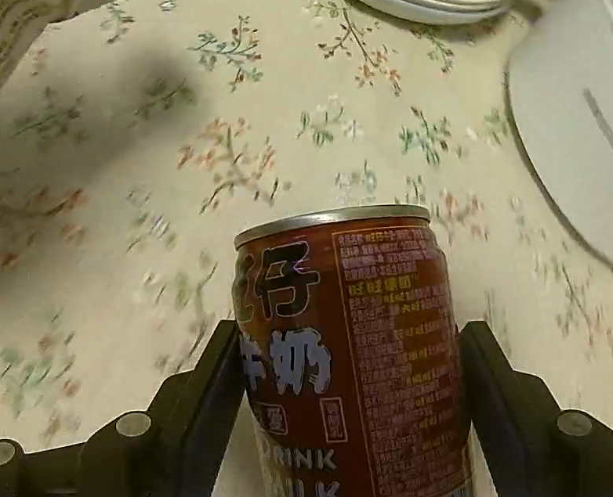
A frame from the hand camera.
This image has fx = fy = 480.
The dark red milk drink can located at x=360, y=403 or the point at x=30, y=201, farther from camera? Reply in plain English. Of the dark red milk drink can located at x=360, y=403 and the point at x=30, y=201, the camera is farther from the point at x=30, y=201.
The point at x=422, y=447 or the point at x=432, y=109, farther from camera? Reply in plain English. Of the point at x=422, y=447 and the point at x=432, y=109, the camera is farther from the point at x=432, y=109.
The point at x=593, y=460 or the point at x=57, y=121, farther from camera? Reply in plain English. Of the point at x=593, y=460 and the point at x=57, y=121, the camera is farther from the point at x=57, y=121.
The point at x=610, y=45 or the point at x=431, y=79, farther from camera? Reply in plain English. Of the point at x=610, y=45 and the point at x=431, y=79, the camera is farther from the point at x=431, y=79.
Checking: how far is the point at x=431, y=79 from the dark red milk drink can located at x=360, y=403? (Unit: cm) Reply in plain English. The straight-line distance between the point at x=431, y=79 and the dark red milk drink can located at x=360, y=403 is 25.4 centimetres.
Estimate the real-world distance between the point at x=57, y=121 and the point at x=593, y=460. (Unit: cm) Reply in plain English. A straight line from the point at x=57, y=121 to the point at x=593, y=460 would be 25.1 centimetres long.
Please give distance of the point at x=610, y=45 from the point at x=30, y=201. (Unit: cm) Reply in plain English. Straight-line distance, the point at x=610, y=45 to the point at x=30, y=201: 29.4 centimetres.
